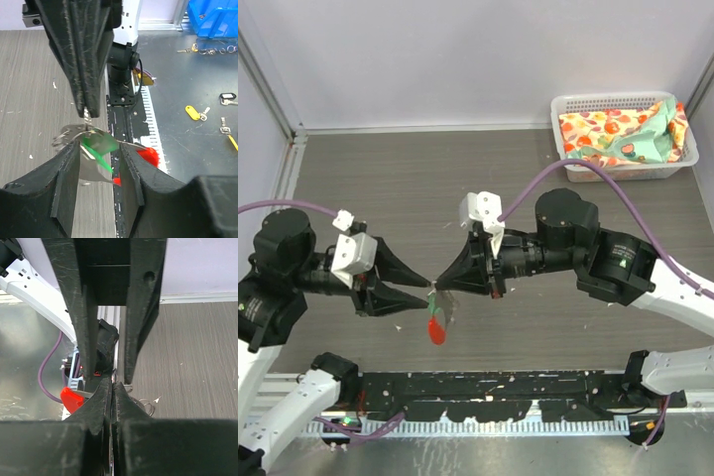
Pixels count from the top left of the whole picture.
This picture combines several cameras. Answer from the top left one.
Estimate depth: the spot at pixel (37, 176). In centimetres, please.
It's about 8.2 centimetres away.

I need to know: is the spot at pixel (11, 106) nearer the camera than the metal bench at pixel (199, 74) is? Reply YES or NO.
YES

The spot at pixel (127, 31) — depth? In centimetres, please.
49.7 centimetres from the camera.

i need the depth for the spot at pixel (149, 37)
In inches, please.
It's 31.2 inches away.

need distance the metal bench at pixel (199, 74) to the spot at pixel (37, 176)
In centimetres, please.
~69.8 centimetres

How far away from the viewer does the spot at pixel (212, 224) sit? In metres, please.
Looks like 0.032 metres.

